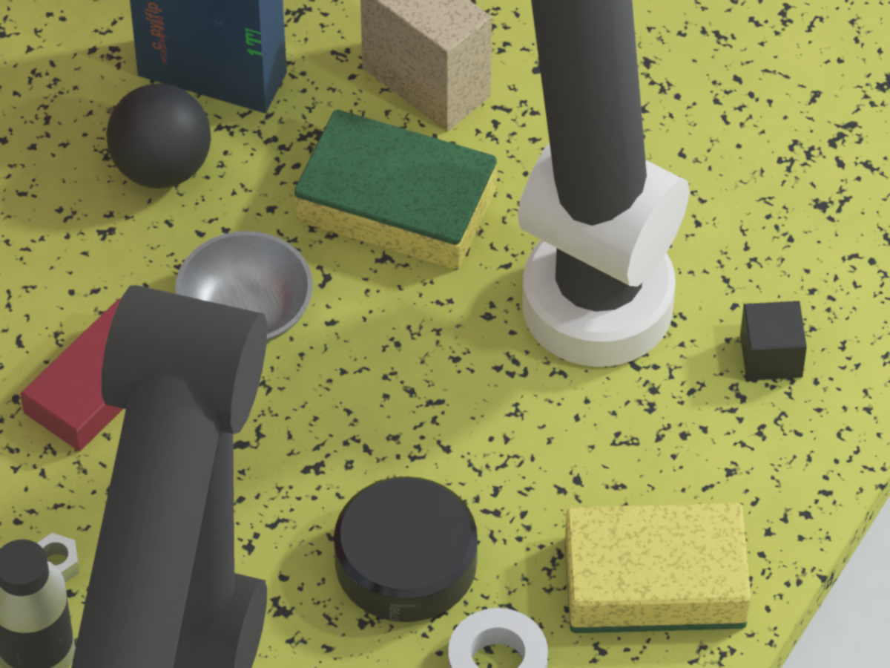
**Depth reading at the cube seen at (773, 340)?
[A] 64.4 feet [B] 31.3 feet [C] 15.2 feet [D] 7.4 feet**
D

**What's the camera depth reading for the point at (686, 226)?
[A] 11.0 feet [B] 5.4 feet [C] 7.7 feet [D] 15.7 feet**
C

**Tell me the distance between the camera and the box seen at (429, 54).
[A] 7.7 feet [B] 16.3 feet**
A

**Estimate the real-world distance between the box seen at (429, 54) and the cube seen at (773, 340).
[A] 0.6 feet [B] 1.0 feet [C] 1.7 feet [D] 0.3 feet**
B

